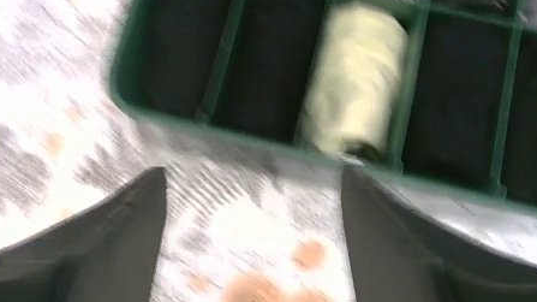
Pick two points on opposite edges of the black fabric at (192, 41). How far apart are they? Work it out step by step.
Physical span ~ 4.5 cm
Edges: (150, 30), (216, 48)
Span in the image = sqrt((216 - 150)**2 + (48 - 30)**2) = 68 px
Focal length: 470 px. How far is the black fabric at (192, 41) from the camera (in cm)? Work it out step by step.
Distance = focal length * physical span / span in the image = 470 * 4.5 / 68 = 31.1 cm
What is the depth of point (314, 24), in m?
0.314
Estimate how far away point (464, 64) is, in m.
0.295
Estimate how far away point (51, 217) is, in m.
0.354
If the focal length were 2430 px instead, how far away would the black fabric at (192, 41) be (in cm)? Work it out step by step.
Distance = focal length * physical span / span in the image = 2430 * 4.5 / 68 = 160.8 cm
